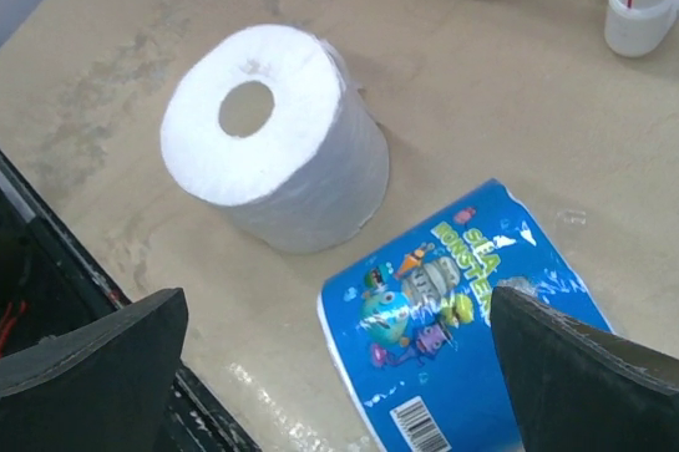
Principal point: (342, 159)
Operator: Give three numbers, x, y, z, in cm: the position of the bare white roll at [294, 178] relative to the camera, with axes x forward, y left, z up.
Robot: (27.7, 2.4, -0.9)
